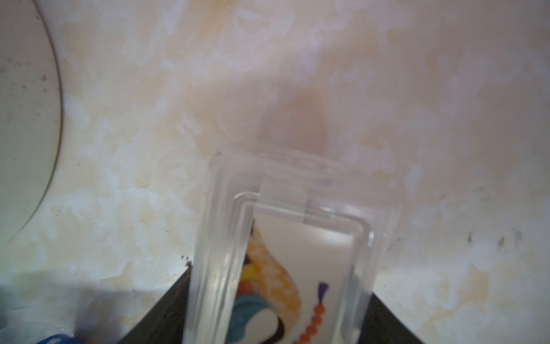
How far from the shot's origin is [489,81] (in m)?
0.10

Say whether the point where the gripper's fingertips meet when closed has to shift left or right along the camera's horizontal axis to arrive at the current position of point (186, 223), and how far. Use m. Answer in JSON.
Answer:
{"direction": "left", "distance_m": 0.050}

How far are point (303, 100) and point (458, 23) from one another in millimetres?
84

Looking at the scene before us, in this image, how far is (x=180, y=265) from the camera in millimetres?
124

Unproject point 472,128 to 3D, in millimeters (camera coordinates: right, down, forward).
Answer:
(107, -17, 100)

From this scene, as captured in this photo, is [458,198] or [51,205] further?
[51,205]

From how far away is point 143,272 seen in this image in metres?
0.13

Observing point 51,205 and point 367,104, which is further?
point 51,205

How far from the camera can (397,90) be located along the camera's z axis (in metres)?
0.10

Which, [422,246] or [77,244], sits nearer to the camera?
[422,246]

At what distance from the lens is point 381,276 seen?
11.0 cm

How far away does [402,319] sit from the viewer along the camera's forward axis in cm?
11.1

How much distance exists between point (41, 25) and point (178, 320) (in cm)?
17.6

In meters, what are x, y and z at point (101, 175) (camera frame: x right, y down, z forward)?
(-0.108, 0.008, 0.126)

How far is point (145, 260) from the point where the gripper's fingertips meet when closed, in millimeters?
86

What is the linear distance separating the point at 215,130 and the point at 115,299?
5.10 inches

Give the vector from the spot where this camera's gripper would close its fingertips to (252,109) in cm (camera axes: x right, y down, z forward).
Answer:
(-0.7, -8.0, 1.7)

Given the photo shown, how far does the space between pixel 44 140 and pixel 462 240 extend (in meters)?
0.25

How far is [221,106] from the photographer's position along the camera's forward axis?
0.11 metres

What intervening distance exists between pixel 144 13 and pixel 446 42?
0.551ft

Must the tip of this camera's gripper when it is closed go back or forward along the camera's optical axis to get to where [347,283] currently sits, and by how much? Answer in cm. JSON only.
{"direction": "back", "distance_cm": 3.1}

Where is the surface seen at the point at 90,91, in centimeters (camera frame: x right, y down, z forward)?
(-11.2, -4.3, 12.2)

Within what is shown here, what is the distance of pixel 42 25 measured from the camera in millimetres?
118

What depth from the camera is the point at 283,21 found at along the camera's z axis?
0.11m
